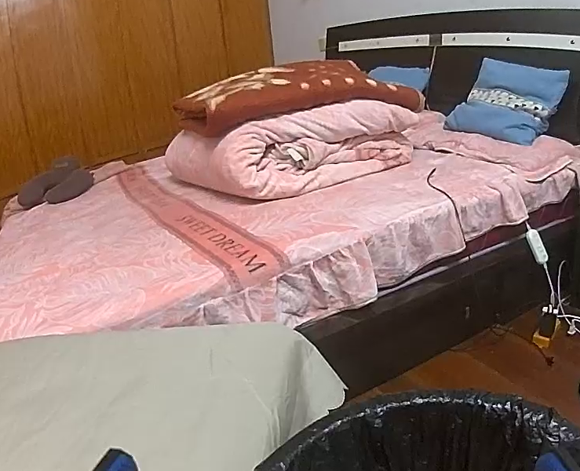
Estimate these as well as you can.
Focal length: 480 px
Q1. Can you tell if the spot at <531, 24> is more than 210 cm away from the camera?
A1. Nope.

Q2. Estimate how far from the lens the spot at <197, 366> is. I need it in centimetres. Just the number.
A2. 56.7

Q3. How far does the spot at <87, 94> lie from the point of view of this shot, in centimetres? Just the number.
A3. 308.1

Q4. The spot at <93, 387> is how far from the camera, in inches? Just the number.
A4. 21.8

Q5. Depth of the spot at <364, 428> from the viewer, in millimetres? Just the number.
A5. 413

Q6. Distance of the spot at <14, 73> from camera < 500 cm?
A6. Yep.

